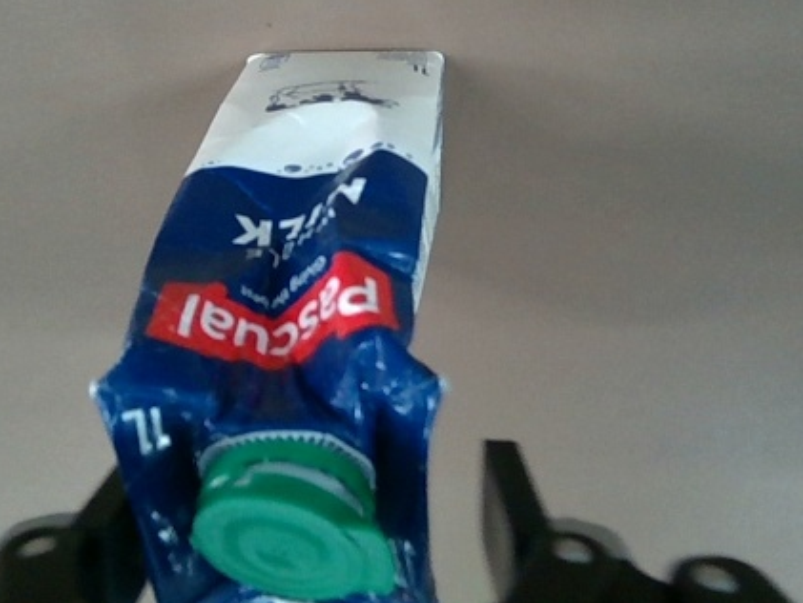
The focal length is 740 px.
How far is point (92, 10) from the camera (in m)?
0.277
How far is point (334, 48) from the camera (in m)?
0.280
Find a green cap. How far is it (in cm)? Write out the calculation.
Position in the image: (285, 521)
Edge pixels: (197, 517), (374, 517)
Span in the image = 374 − 197 = 177 px
Actual span ≈ 2.9 cm
Distance from the camera = focal length × actual span ÷ span in the image = 740 × 2.9 ÷ 177 = 12.1 cm
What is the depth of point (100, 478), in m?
0.401
